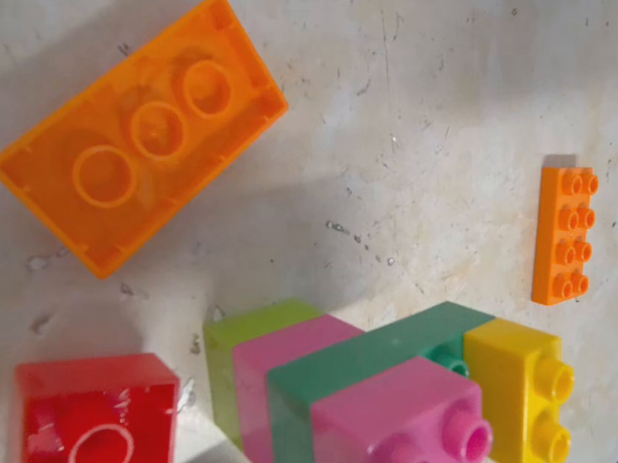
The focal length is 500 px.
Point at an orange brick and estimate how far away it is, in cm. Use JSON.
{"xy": [127, 152], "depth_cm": 11.5}
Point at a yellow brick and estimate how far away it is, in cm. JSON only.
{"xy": [522, 374], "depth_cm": 11.5}
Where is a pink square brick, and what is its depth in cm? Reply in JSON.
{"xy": [402, 430], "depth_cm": 9.0}
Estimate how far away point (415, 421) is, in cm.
9.2
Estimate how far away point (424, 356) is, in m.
0.118
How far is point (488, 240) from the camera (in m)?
0.222
